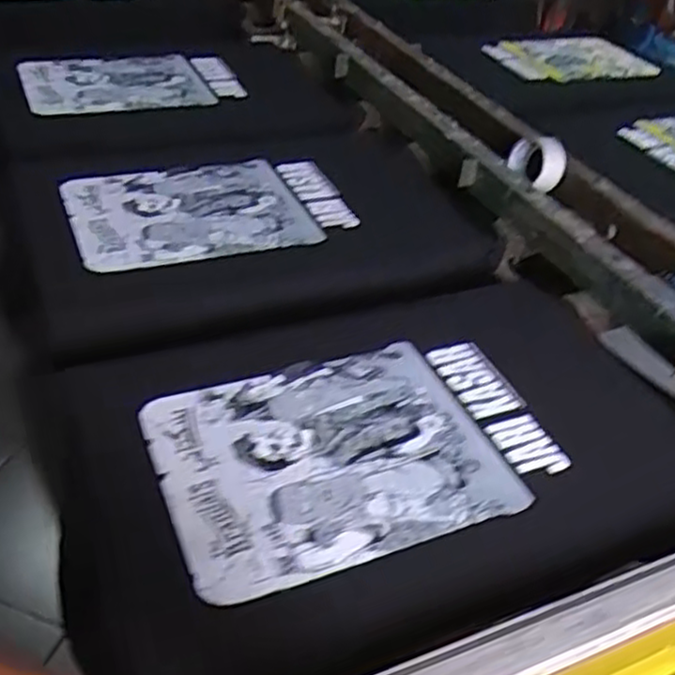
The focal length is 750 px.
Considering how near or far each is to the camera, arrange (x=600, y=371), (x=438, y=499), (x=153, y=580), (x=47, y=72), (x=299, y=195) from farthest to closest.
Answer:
(x=153, y=580)
(x=47, y=72)
(x=299, y=195)
(x=600, y=371)
(x=438, y=499)

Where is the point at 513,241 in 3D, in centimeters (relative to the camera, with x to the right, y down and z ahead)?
(26.5, -14.4, 113.0)

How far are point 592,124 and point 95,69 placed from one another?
0.941 meters

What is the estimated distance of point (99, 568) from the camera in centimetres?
202.5

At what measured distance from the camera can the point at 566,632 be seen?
0.575 metres

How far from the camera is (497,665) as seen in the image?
54.9 cm

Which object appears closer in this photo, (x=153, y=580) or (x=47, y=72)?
(x=47, y=72)

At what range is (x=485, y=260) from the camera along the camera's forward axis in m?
1.049

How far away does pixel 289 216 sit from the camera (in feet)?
3.518

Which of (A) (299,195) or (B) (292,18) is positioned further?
(B) (292,18)

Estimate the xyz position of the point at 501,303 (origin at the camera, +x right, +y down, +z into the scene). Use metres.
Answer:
(0.215, -0.044, 0.978)

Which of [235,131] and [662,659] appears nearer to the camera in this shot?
[662,659]

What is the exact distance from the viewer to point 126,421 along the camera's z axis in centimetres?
187.9

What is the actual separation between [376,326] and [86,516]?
1.346 m

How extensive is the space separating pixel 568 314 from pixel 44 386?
1.317m

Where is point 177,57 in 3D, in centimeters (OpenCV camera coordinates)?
(-30.5, -53.4, 144.4)

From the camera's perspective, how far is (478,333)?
38.84 inches

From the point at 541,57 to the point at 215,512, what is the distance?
4.716 ft

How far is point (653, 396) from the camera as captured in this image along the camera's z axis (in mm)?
1012

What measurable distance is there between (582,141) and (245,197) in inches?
26.53

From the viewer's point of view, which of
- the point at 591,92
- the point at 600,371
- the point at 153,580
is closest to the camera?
the point at 600,371

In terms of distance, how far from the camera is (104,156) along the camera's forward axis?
114.5cm

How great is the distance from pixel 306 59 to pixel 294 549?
4.201 feet
